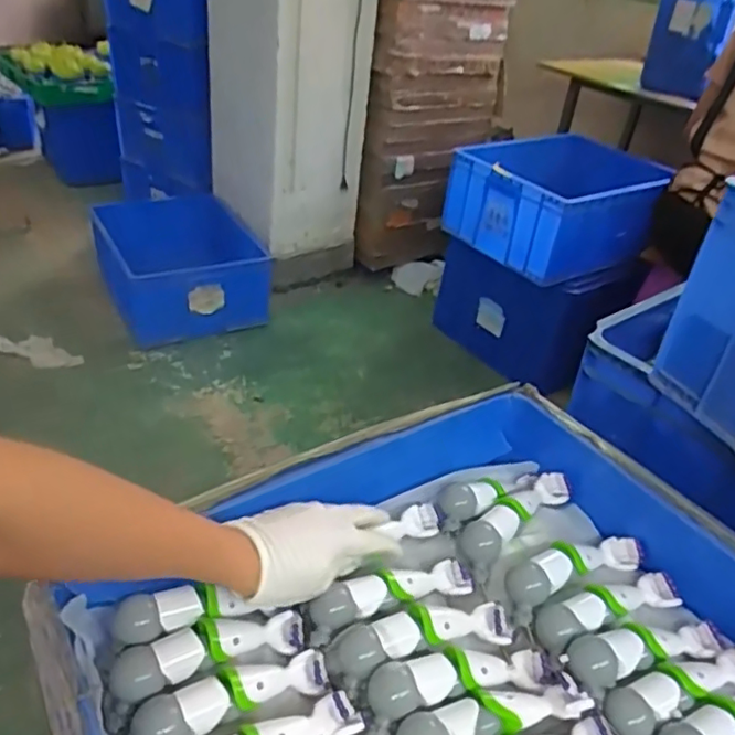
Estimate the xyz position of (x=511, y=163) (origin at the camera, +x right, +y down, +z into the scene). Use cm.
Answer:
(40.1, -56.7, 185.5)

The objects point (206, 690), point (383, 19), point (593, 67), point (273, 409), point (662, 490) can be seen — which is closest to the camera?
point (206, 690)

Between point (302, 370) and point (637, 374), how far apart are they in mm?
1136

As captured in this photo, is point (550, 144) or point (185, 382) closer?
point (185, 382)

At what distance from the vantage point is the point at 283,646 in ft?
1.654

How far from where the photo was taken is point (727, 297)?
2.111 feet

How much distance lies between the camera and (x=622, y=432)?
0.831 metres

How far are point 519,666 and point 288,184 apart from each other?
69.62 inches

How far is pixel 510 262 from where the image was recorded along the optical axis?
1.745 metres

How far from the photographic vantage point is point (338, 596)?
1.700 ft

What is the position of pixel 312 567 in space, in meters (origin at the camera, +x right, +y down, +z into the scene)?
(-0.041, 0.151, 0.502)

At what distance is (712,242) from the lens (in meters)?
0.653

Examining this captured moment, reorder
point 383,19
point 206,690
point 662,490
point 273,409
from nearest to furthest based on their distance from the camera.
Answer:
point 206,690, point 662,490, point 273,409, point 383,19

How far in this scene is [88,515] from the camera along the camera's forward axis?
13.69 inches

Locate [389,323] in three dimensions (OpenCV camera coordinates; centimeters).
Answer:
(6.6, -13.4, 205.3)

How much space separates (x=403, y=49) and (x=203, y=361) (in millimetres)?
1075

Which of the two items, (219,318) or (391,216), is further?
(391,216)

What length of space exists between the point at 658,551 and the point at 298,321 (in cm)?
152.6

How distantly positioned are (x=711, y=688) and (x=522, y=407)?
0.288 meters

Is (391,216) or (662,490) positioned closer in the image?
(662,490)

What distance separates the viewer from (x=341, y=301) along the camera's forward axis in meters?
2.171

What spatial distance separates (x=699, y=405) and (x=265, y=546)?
46.8 centimetres

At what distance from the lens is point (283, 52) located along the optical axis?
187.4 cm
